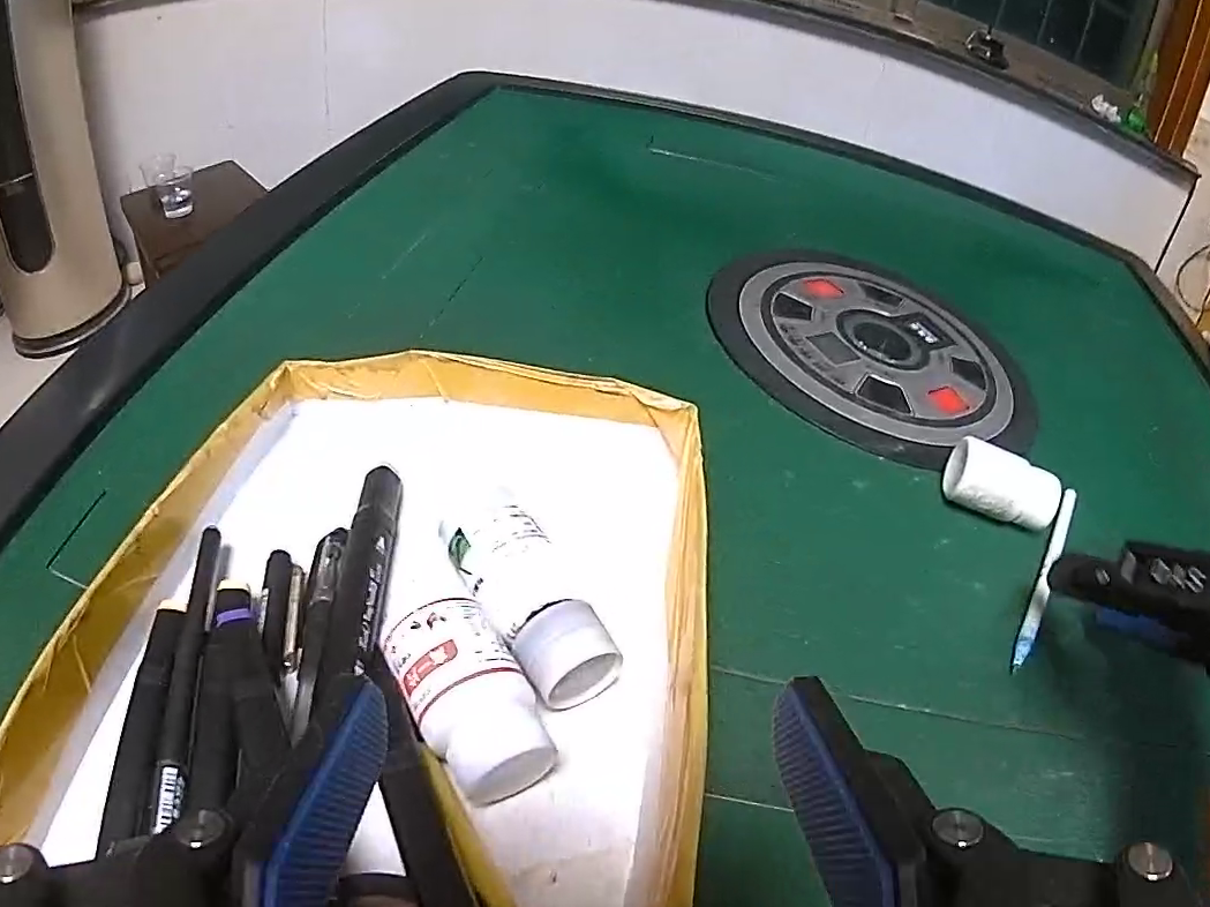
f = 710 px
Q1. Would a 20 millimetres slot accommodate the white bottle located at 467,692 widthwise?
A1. No

